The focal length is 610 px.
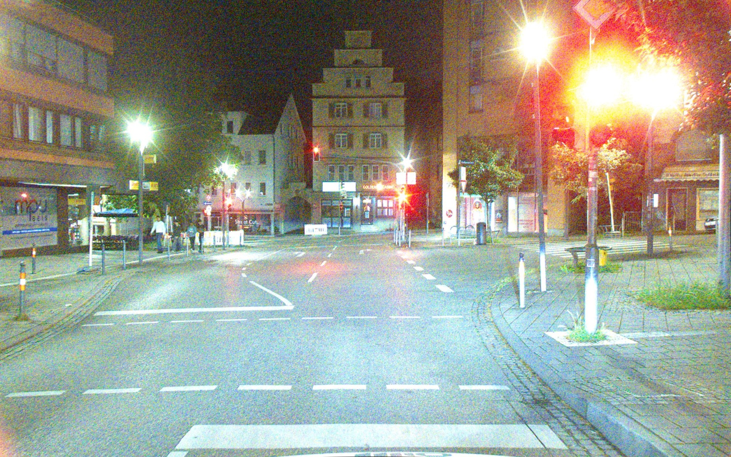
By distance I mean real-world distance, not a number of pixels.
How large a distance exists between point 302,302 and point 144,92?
3057 centimetres

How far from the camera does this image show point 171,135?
36.3m

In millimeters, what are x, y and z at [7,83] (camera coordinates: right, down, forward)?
(-13912, -5129, 23521)

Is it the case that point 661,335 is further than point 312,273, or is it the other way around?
point 312,273

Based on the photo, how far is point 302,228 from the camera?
71247 mm

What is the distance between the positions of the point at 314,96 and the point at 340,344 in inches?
2262

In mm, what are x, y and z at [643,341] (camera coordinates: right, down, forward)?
(3341, 1365, 7544)

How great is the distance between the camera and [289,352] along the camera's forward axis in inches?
289

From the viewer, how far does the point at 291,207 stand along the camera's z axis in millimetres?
66781

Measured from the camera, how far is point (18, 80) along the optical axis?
79.4ft

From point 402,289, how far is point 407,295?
1204mm

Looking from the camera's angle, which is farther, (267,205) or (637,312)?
(267,205)

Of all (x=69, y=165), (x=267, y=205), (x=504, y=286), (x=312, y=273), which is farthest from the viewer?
(x=267, y=205)

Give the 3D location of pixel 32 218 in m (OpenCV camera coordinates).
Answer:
(-13.94, -0.24, 25.32)

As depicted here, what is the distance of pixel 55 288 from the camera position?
51.4ft

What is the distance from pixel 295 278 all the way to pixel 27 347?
9.68m

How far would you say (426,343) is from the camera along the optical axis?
25.8 feet

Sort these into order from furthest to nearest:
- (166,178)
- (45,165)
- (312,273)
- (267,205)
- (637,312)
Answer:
(267,205) > (166,178) > (45,165) > (312,273) > (637,312)

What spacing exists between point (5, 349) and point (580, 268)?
13.0 m

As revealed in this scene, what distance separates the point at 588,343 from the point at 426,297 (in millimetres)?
5179

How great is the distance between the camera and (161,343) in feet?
26.5

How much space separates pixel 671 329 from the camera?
816cm

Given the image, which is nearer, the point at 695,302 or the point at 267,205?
the point at 695,302
